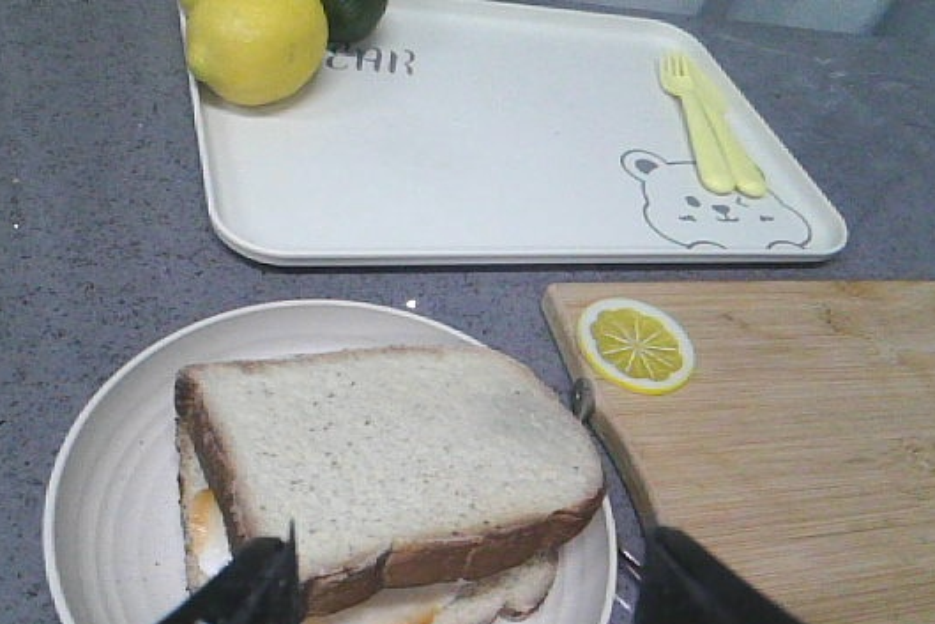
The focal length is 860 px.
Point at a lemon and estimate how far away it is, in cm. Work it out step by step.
Position in the image: (257, 45)
Opposite edges: (186, 53), (324, 53)
Span in pixels = 324 − 186 = 138 px
True span ≈ 7.3 cm
Distance = focal length × true span / span in pixels = 860 × 7.3 / 138 = 45.5 cm
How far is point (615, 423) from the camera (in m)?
0.380
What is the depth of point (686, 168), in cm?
55.7
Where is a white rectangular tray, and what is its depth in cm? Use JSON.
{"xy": [481, 159], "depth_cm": 51.1}
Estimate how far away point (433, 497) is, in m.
0.284
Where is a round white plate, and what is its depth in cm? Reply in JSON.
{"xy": [110, 531], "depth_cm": 29.8}
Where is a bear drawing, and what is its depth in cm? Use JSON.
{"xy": [716, 204], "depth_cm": 53.8}
